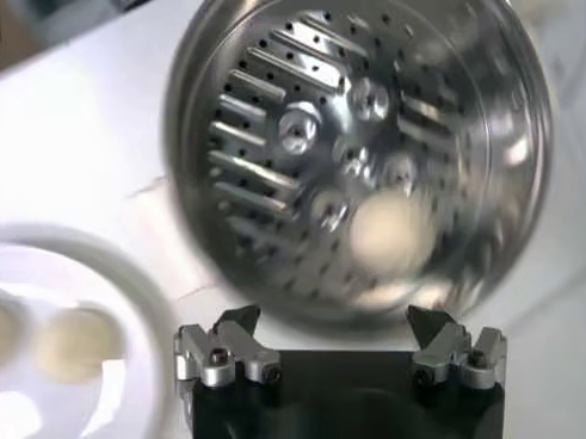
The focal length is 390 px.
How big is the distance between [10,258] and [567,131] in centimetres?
76.8

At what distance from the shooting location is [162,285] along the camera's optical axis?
0.49 m

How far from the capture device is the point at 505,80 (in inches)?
13.48

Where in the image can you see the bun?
(389, 229)

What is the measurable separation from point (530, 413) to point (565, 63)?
532 millimetres

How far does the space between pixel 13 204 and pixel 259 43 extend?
33.8 cm

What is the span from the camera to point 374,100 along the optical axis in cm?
37.1

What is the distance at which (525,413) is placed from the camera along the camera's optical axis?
56.8cm

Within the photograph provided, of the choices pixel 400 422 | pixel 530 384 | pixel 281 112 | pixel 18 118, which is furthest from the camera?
pixel 530 384

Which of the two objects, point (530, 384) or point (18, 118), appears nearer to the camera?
point (18, 118)

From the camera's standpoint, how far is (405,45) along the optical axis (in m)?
0.37

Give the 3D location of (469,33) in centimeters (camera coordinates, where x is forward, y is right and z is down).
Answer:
(35.7, 16.6, -17.5)

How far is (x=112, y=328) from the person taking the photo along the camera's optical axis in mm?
476

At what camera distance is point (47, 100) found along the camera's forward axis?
1.515ft

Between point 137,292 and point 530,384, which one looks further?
point 530,384

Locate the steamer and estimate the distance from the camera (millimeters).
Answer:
(277, 109), 360 millimeters

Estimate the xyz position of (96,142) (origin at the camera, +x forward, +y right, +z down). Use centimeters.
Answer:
(47.1, -23.0, -9.0)

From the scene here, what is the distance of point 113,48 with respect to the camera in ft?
1.54

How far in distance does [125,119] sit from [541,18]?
594 mm
